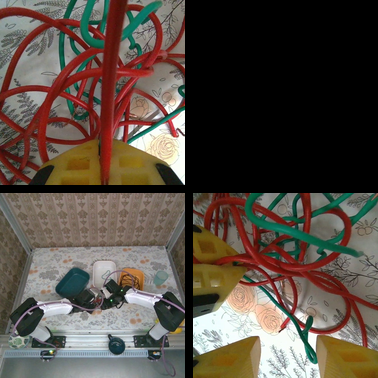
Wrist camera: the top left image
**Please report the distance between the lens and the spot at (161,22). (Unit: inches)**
4.9 in or so.

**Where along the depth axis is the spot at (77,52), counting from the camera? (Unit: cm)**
About 11.2 cm from the camera.

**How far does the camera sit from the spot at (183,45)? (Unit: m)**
The depth is 0.124 m.

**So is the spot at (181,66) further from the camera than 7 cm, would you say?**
Yes

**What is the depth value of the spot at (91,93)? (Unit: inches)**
Around 4.2 in.

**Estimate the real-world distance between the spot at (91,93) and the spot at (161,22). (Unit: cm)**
Straight line: 8.6 cm.

